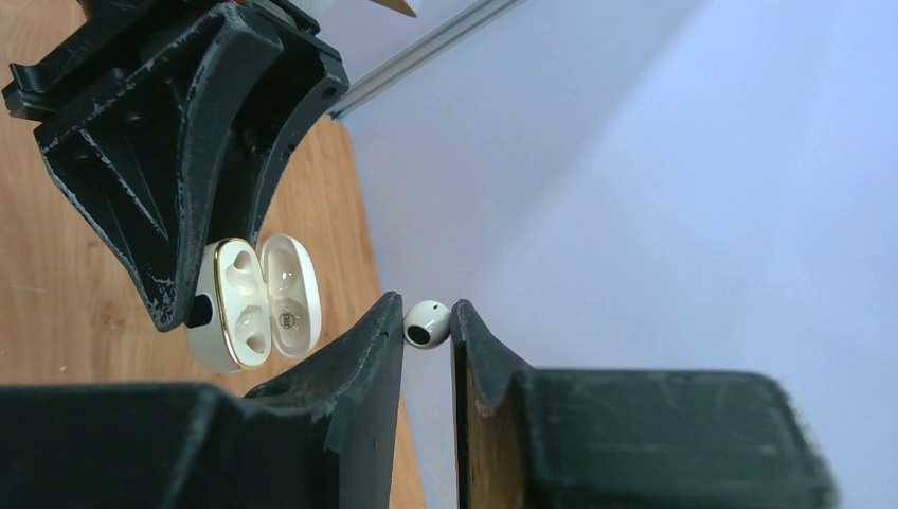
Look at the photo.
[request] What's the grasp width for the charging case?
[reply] Just about 4.9 cm.
